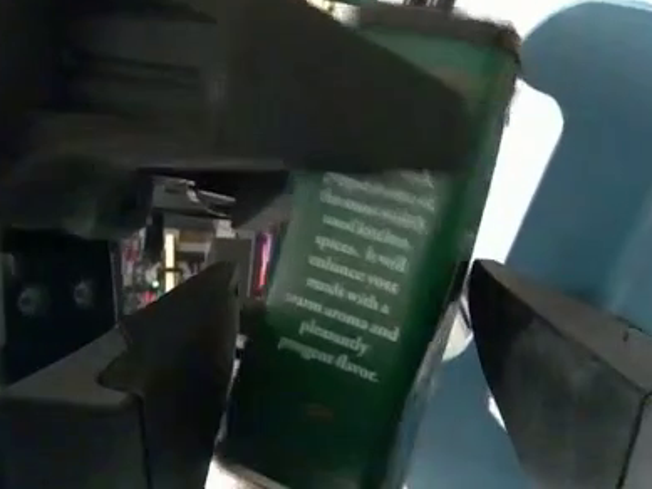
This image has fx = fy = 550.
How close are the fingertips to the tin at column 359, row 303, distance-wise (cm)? 2.6
